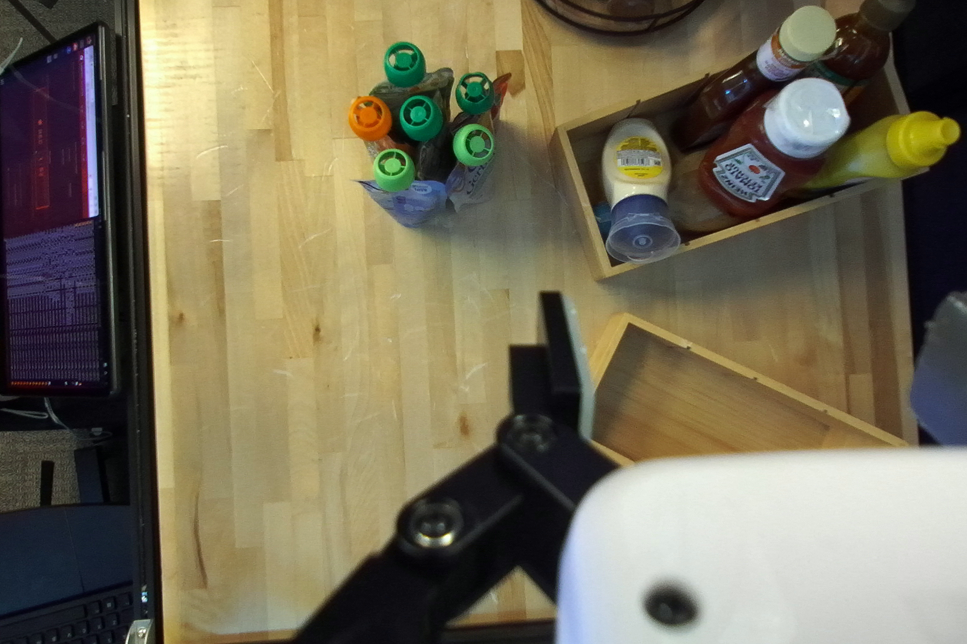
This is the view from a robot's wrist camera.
1. Along the viewing direction, how far away is the shallow wooden box seen at (579,136)? Report lengths in cm. Number only.
60.8
2. Measured side to side, is the ketchup bottle seen at (760,162) larger than 3 centimeters?
Yep.
3. How far does the camera sit from the light green cap seen at (393,169)? Report lengths in cm. Number only.
48.9
